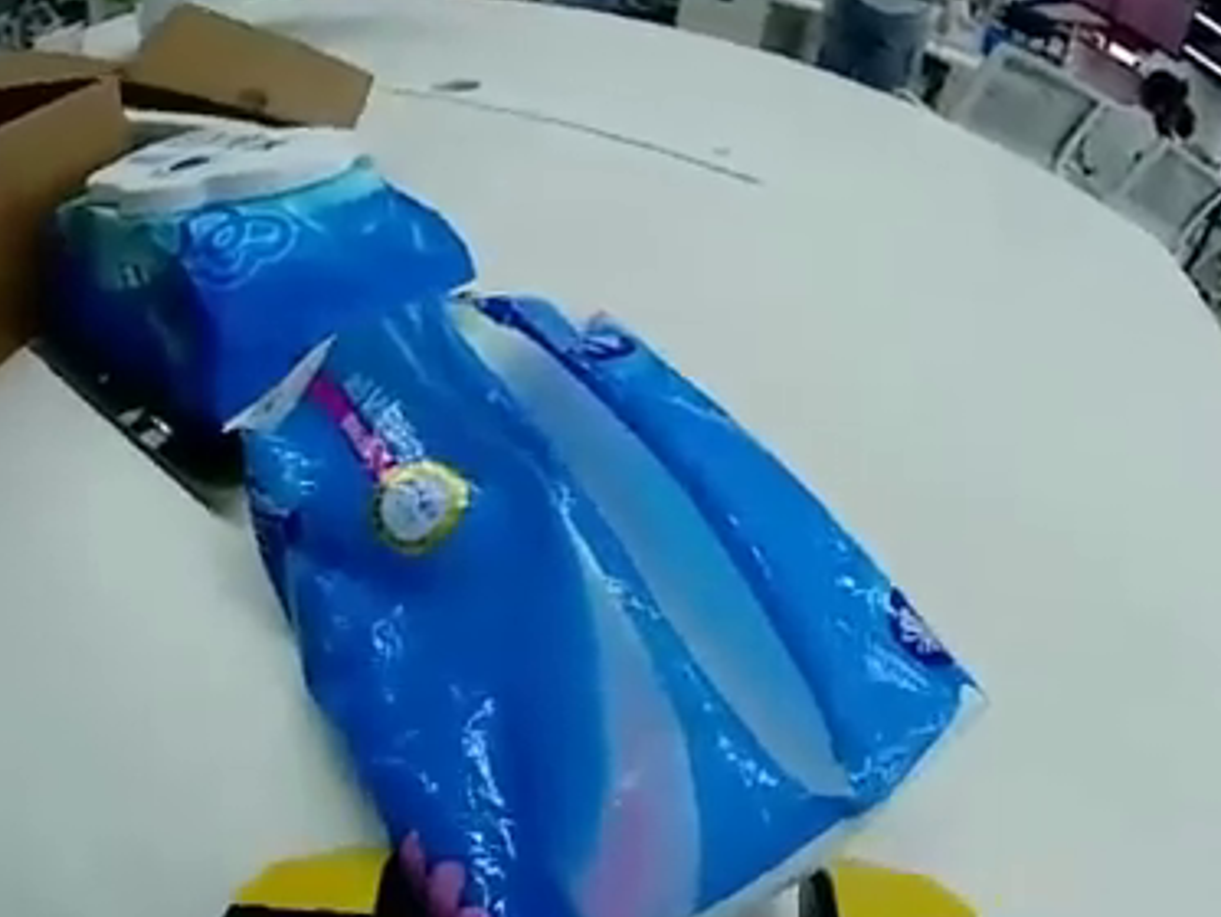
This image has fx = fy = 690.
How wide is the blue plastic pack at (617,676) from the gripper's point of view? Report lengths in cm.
Somewhere near 8.5 cm.
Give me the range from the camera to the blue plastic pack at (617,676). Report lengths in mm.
Around 91 mm.
